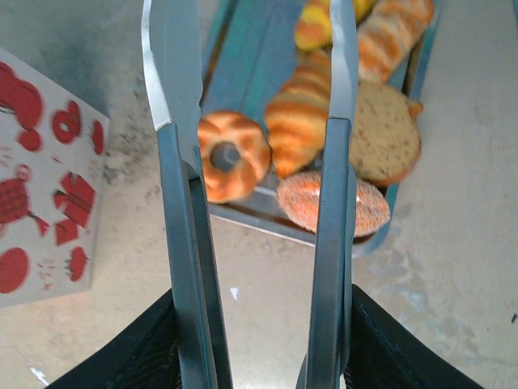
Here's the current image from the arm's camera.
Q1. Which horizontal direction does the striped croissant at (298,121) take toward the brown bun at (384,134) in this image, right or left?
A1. right

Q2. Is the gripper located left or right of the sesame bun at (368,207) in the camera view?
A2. left

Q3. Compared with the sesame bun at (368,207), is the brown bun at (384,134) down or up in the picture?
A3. up

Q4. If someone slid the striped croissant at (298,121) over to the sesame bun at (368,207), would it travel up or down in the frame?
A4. down

